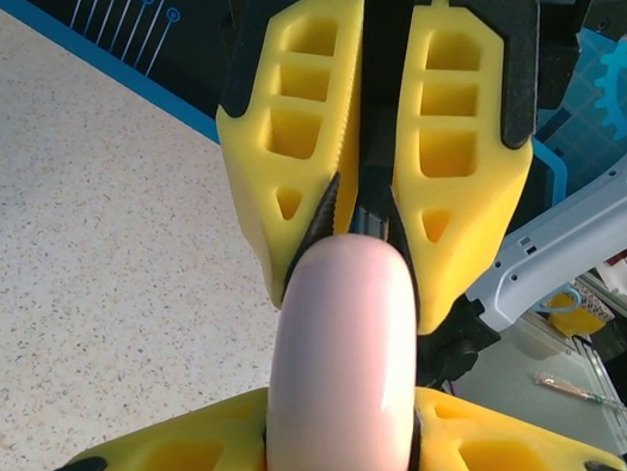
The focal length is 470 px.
**Question:** Estimate, in the real 3D scene, the distance from point 536,334 to the pink case @ 343,360. (in inches) Digits only.
**Answer:** 33.2

**Question:** Find the depth of the pink case @ 343,360. (in inches) Digits only.
**Answer:** 2.3

**Question:** Point 238,271 — depth in inches? Digits only.
**Answer:** 19.3

